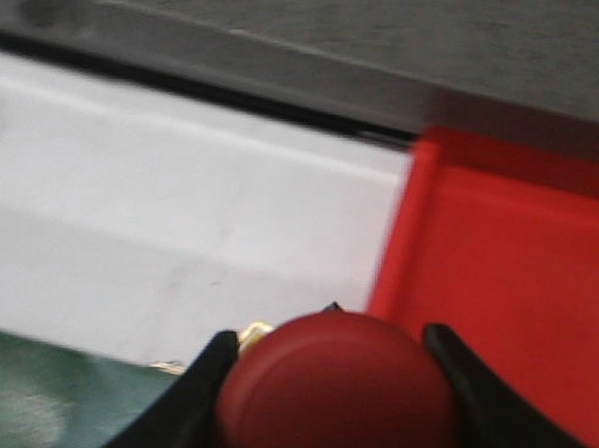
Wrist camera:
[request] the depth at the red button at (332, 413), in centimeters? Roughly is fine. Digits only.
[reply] 8
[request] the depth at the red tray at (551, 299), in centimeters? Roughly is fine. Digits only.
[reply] 36
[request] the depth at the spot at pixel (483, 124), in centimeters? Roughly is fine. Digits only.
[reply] 33
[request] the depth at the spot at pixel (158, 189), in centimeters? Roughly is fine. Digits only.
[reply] 39
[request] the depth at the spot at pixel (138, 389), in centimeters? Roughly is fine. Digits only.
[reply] 28
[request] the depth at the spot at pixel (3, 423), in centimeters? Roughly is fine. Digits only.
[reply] 28
